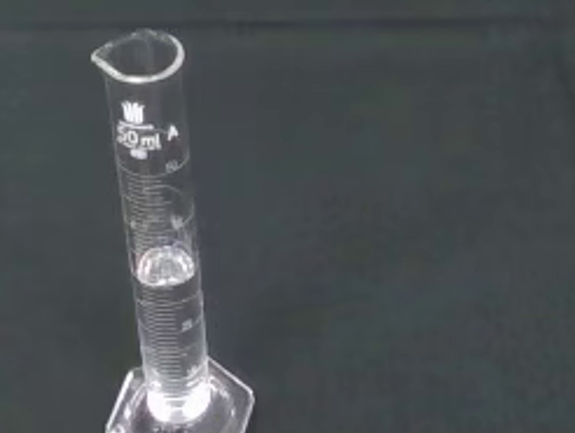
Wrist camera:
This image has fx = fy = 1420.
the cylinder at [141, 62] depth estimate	47.4 cm
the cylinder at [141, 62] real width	2.5 cm
